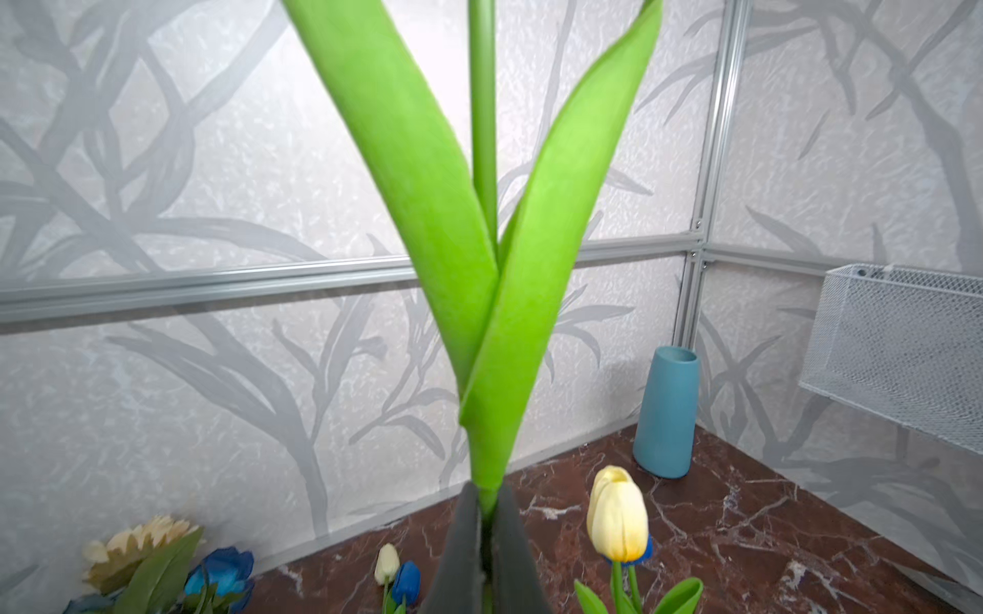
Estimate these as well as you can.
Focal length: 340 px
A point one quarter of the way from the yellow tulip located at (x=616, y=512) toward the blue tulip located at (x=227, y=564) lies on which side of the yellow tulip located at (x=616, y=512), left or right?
Left.
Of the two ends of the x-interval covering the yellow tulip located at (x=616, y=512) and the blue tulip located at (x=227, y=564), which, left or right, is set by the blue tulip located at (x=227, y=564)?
Left.
